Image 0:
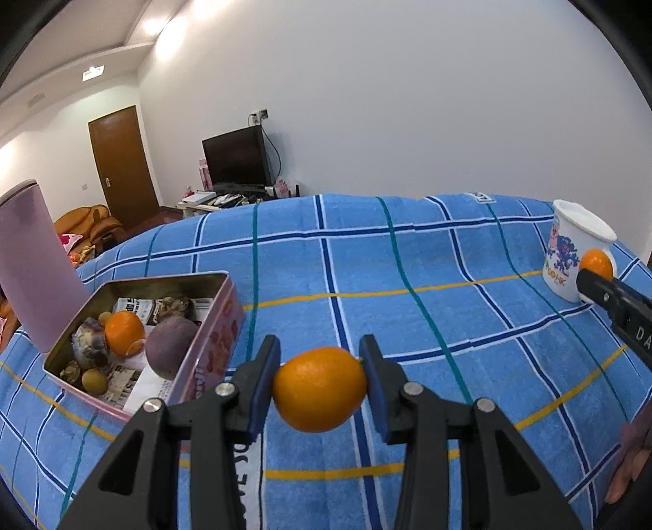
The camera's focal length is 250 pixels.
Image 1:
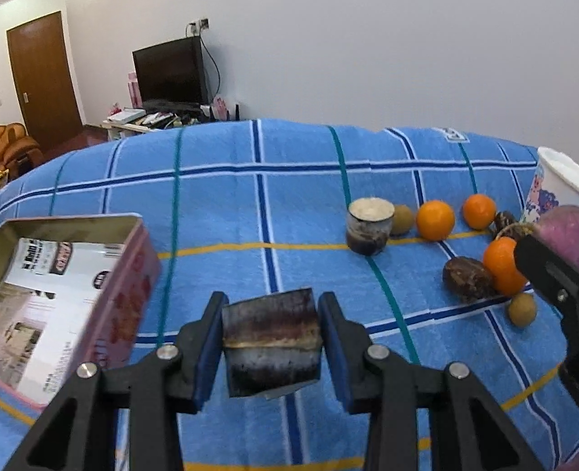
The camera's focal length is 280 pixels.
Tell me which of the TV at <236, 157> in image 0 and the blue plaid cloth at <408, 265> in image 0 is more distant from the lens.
Comparing how far the TV at <236, 157> in image 0 and the blue plaid cloth at <408, 265> in image 0 are from the camera, the farther is the TV.
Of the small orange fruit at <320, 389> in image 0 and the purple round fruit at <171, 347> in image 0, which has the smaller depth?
Looking at the small orange fruit at <320, 389> in image 0 and the purple round fruit at <171, 347> in image 0, the camera sits closer to the small orange fruit.
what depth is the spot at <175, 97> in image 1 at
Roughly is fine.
The scene depth at the spot at <175, 97> in image 1 is 61 in.
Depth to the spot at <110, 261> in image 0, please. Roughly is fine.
The spot at <110, 261> in image 0 is at a depth of 12 in.
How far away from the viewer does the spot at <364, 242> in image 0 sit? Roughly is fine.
The spot at <364, 242> in image 0 lies at roughly 11 in from the camera.
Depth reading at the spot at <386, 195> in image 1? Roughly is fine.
From where the picture was taken, the spot at <386, 195> in image 1 is about 10 in away.
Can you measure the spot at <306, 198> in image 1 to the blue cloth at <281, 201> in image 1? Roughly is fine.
In the real scene, the spot at <306, 198> in image 1 and the blue cloth at <281, 201> in image 1 are separated by 1 in, point to point.
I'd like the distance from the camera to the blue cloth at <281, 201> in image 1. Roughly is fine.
The camera is separated from the blue cloth at <281, 201> in image 1 by 10 in.
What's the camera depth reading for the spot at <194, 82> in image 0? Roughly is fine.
In camera coordinates, the spot at <194, 82> in image 0 has a depth of 65 in.
